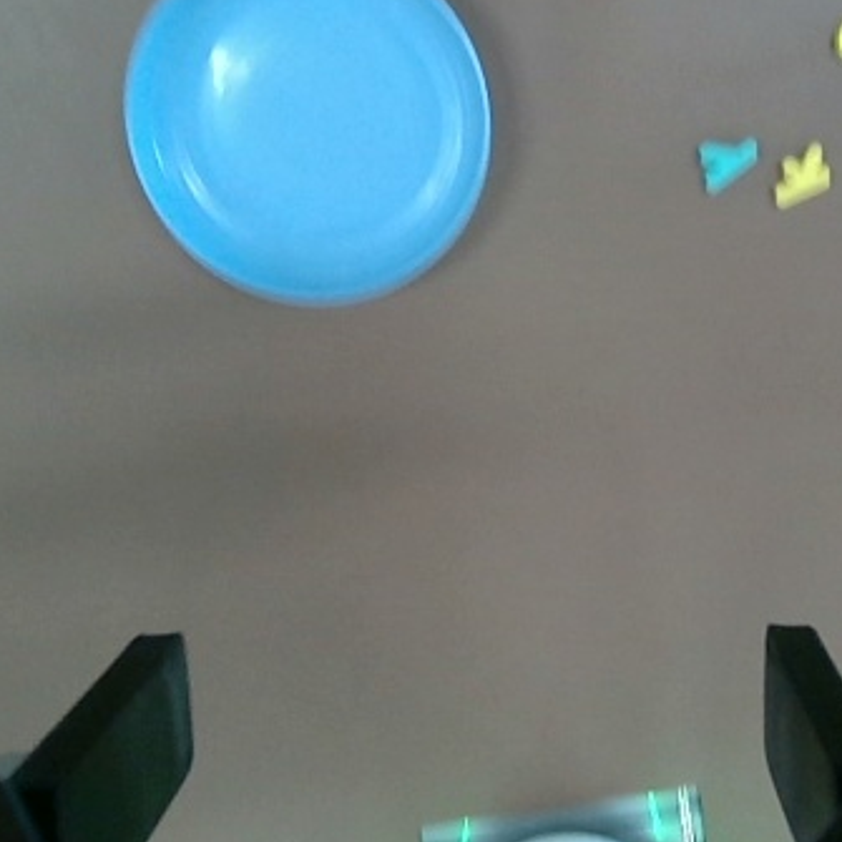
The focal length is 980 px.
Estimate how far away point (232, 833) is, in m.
0.668
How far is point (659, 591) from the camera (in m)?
0.631
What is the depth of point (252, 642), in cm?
63.2
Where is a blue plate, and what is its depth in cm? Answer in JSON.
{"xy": [305, 116], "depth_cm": 54.5}
